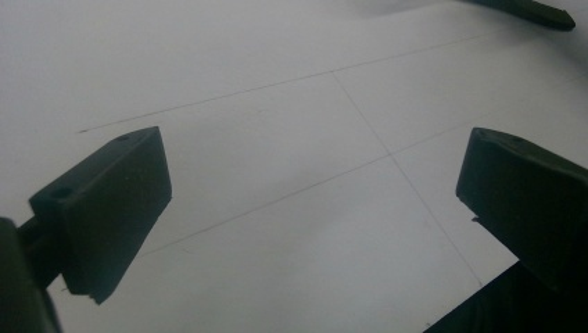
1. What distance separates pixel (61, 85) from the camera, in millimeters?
207 millimeters
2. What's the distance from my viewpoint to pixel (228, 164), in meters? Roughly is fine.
0.20 meters
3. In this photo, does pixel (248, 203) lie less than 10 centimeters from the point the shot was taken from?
no
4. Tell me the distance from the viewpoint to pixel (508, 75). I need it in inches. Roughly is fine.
13 inches
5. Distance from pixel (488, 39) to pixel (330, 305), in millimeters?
355 millimeters
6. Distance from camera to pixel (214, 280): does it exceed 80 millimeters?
yes
